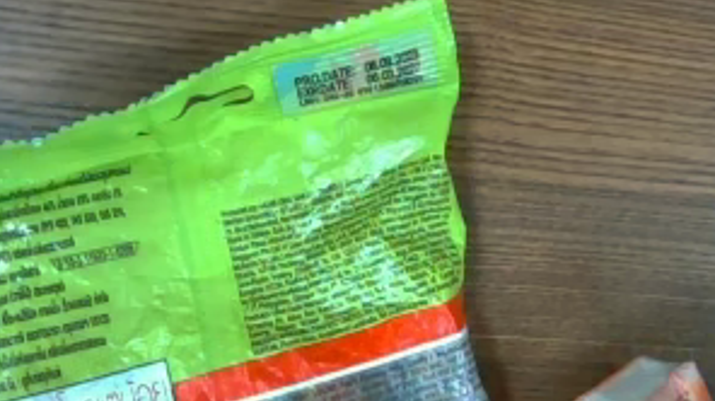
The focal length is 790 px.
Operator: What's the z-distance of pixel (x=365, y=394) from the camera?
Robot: ~7.4in
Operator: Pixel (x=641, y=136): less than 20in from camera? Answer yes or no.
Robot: yes
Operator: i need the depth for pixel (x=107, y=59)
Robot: ~8.5in
